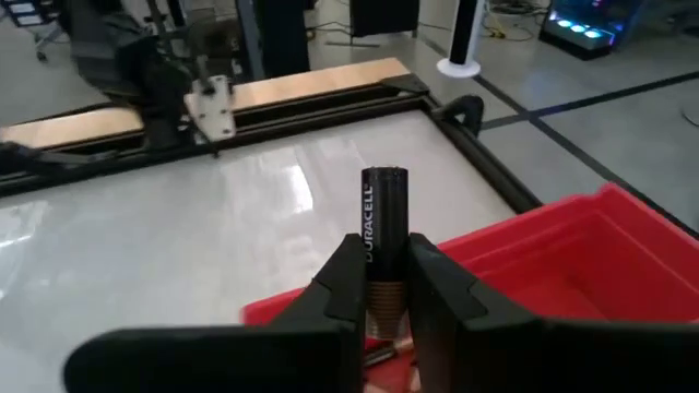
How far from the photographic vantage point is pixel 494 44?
3020 millimetres

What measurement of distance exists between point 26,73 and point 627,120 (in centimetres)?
415.0

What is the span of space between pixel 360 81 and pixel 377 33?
2.22 metres

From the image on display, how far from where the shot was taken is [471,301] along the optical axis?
0.07m

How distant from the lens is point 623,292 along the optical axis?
0.905 feet

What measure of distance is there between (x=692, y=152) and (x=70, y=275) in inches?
102.09

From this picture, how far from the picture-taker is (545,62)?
8.969 feet

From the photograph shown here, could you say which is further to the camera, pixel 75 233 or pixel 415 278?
pixel 75 233

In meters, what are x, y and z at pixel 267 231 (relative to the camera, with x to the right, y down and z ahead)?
(-0.087, 0.040, 0.382)

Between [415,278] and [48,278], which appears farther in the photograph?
[48,278]

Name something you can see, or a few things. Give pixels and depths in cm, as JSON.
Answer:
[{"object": "red tray", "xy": [546, 257], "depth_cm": 29.2}]

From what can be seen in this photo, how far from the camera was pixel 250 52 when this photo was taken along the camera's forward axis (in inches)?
65.03

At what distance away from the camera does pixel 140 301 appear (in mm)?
326

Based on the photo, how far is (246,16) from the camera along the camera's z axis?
152.9 centimetres

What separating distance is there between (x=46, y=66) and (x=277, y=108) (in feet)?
10.67

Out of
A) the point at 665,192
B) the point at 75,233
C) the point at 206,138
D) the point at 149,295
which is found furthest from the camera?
the point at 665,192

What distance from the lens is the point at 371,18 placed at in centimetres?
250.9

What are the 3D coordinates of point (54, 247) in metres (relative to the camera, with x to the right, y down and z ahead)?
(-0.317, 0.057, 0.379)
